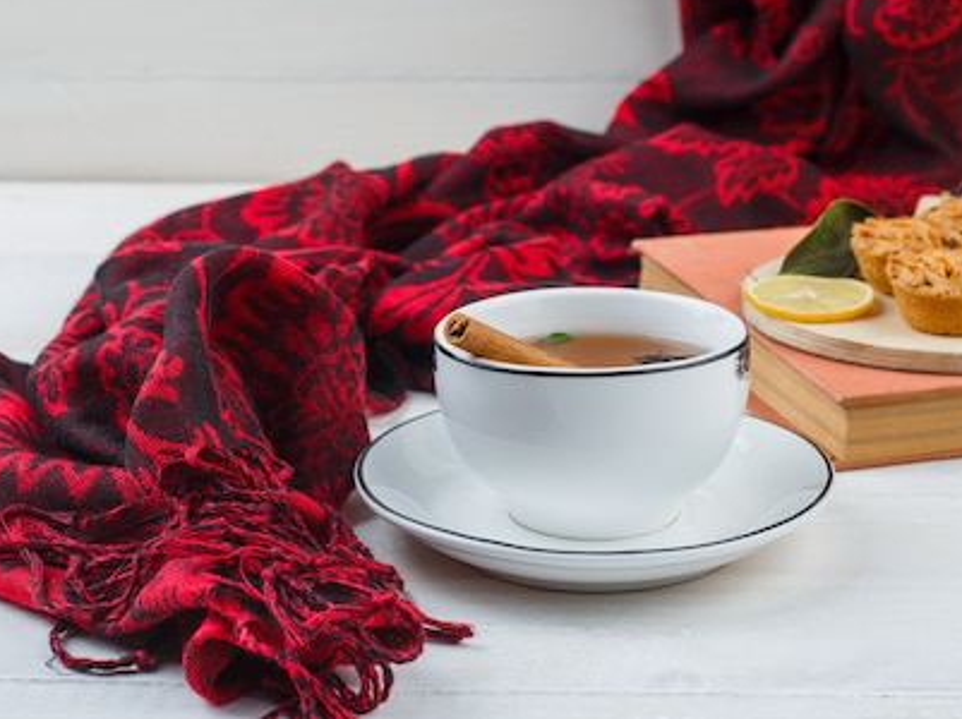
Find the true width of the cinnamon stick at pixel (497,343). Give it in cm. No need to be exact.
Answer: 1
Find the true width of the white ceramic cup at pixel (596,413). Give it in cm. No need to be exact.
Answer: 9
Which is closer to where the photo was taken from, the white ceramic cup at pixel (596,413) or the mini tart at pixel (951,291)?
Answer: white ceramic cup
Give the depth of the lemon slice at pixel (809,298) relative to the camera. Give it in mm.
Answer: 1048
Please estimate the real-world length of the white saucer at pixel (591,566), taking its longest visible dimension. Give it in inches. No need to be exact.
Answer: 6
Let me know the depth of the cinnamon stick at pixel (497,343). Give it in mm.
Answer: 859
